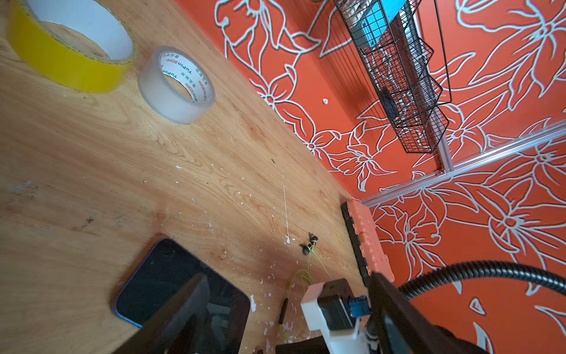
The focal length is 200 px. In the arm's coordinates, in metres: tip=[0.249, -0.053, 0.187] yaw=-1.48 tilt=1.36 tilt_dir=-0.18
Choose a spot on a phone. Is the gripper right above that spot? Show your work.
Phone: pixel (169, 266)
Going straight down, the gripper lands at: (134, 325)
Offset right in the picture ~ 0.009 m
Offset up in the picture ~ 0.048 m
Picture right, in the arm's axes = (cos(yaw), sin(yaw)) = (cos(-1.48), sin(-1.48)) = (0.091, -0.996)
Picture up, in the arm's axes = (-sin(yaw), cos(yaw)) = (0.996, 0.091)
Move = offset right * picture right + offset up * picture up = 0.009 * (0.091, -0.996) + 0.048 * (0.996, 0.091) = (0.049, -0.005) m
Target = tip + move = (0.249, -0.053) + (0.049, -0.005) = (0.298, -0.058) m
Length of the move = sqrt(0.049**2 + (-0.005)**2) = 0.049 m
Lined up (within 0.02 m)? 0.049 >= 0.02, so no
